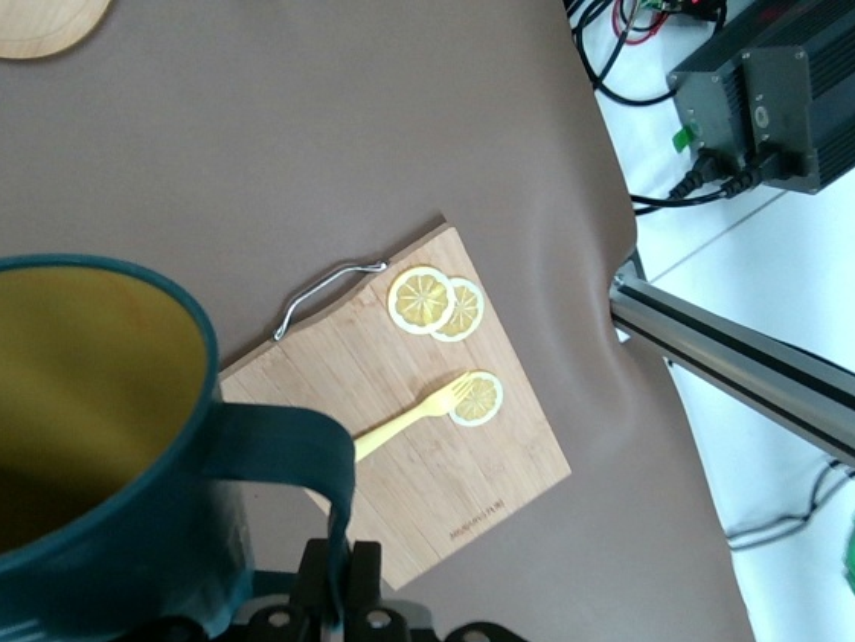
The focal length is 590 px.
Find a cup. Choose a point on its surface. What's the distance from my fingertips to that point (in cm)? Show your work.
Where the fingertips would meet: at (342, 596), depth ≈ 16.4 cm
Cup: at (67, 450), depth ≈ 16.2 cm
Ahead = object depth − fingertip depth = 16.2 − 16.4 = -0.2 cm
Right of the fingertips ≈ -7.6 cm
Down from the fingertips ≈ -4.1 cm
Distance = √(ahead² + right² + down²) = √((-0.2)² + (-7.6)² + (-4.1)²) = 8.6 cm
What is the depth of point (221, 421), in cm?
11.8
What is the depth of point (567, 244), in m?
0.538
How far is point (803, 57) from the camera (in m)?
0.409
